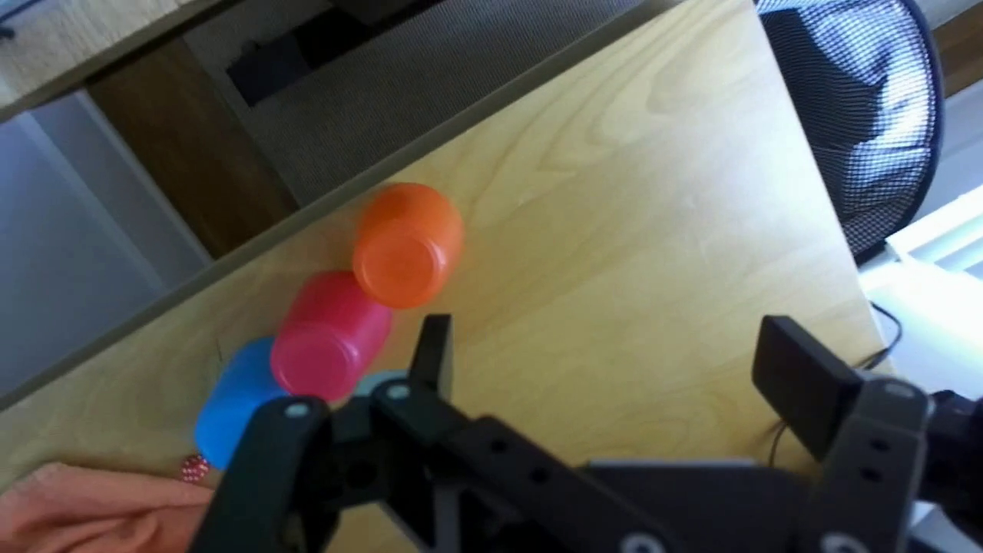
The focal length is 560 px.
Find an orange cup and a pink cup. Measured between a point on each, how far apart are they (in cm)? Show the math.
Orange cup: pixel (411, 227), depth ~ 33.0 cm
Pink cup: pixel (335, 325), depth ~ 35.8 cm
Gap across the image ~ 7.9 cm
Depth gap = 35.8 - 33.0 = 2.8 cm
Distance = sqrt(gap across the image**2 + depth gap**2) = sqrt(7.9**2 + 2.8**2) = 8.4 cm
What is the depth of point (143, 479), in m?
0.461
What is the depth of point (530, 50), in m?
1.093
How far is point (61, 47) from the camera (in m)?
0.397
